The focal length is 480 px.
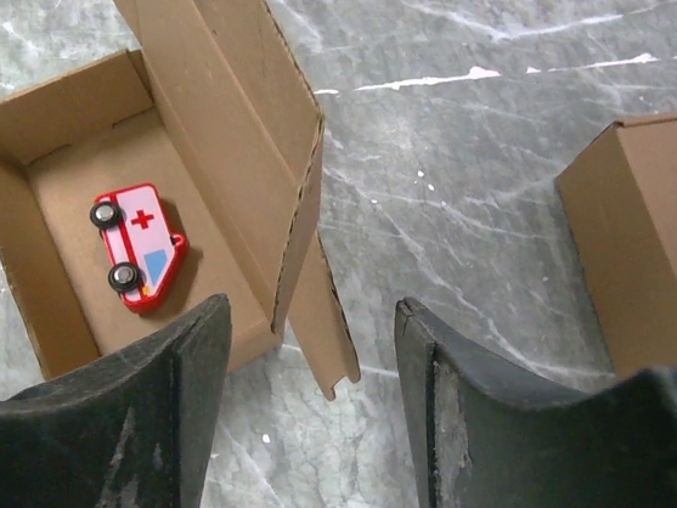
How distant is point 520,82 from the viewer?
328 mm

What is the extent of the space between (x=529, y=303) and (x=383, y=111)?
0.15 metres

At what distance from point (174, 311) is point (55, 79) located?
0.464ft

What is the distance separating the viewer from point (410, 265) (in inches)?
11.08

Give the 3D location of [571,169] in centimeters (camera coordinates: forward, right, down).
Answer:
(28.5, 13.9, -5.0)

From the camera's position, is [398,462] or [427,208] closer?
[398,462]

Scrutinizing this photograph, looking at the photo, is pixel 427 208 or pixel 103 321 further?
pixel 427 208

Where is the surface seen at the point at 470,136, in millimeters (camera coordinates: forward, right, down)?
(312, 86, -77)

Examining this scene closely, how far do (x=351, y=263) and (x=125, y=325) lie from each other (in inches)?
5.19

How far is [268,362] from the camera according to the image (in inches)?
10.25

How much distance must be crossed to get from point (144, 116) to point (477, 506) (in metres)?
0.31

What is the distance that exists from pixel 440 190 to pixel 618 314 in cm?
12.0

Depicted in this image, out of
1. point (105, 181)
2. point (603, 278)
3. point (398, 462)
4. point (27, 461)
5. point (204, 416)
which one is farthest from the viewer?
point (105, 181)

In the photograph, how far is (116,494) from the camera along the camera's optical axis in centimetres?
7.1

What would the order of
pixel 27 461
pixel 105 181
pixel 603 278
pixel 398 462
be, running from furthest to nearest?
1. pixel 105 181
2. pixel 603 278
3. pixel 398 462
4. pixel 27 461

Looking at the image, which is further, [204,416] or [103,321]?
[103,321]

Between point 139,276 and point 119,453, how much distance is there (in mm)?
190

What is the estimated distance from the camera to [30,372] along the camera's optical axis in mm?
254

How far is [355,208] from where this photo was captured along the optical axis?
292 mm

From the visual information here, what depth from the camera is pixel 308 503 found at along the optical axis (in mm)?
239

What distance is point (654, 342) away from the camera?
0.24 meters

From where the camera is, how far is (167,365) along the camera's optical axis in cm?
9.4

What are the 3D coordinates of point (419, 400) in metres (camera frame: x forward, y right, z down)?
(0.110, 0.019, 0.034)
